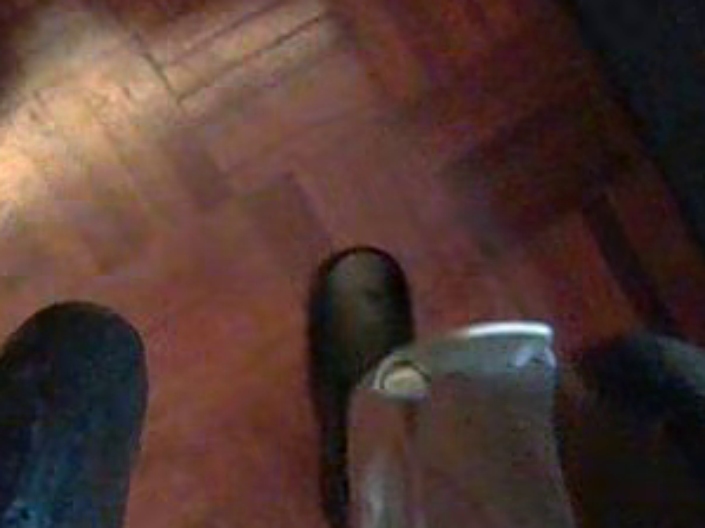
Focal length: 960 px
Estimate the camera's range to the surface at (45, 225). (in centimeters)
61.8 cm
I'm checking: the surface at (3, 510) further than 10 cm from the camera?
nope
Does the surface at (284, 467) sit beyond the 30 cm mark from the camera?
yep
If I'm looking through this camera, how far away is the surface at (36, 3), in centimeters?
61.0 cm
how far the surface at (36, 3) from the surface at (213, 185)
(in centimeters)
16.2 cm
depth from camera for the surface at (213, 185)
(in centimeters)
63.2 cm
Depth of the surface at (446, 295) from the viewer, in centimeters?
65.3 cm
